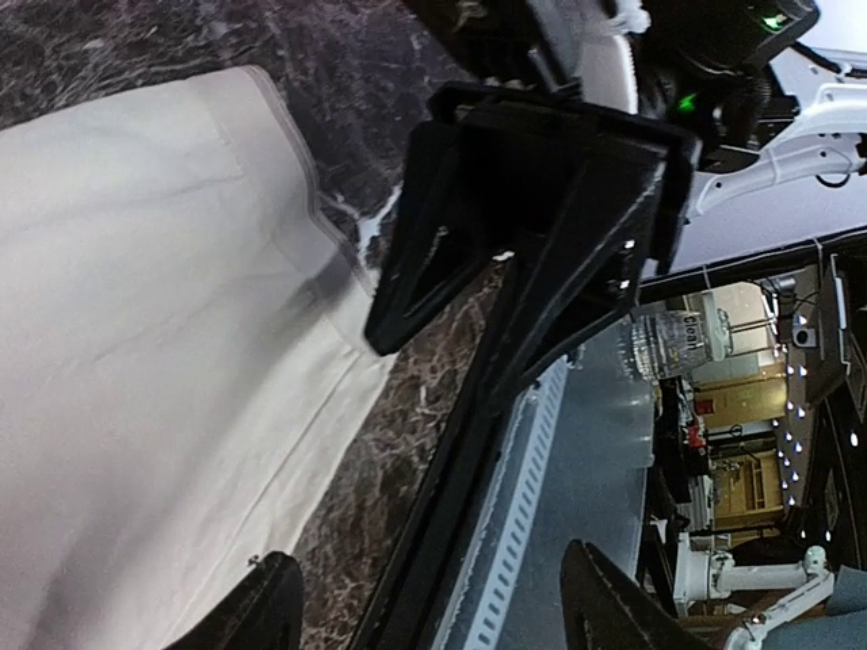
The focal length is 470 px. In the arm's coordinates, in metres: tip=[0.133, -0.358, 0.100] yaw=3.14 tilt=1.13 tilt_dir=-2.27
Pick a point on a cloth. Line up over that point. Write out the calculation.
Cloth: pixel (191, 375)
Going straight down, the gripper lands at: (225, 535)
Error right in the picture ≈ -0.018 m
Error up in the picture ≈ 0.055 m
Picture right, in the arm's axes = (cos(yaw), sin(yaw)) = (cos(3.14), sin(3.14)) = (-1.000, 0.002)
Picture up, in the arm's axes = (-sin(yaw), cos(yaw)) = (-0.002, -1.000)
Move = error right × picture right + error up × picture up = -0.018 × (-1.000, 0.002) + 0.055 × (-0.002, -1.000) = (0.018, -0.055) m
Goal = tip + move = (0.133, -0.358) + (0.018, -0.055) = (0.151, -0.413) m
Distance to move = √(0.018² + (-0.055)²) = 0.058 m
Lined up to begin with (within 0.02 m)? 0.058 ≥ 0.02, so no
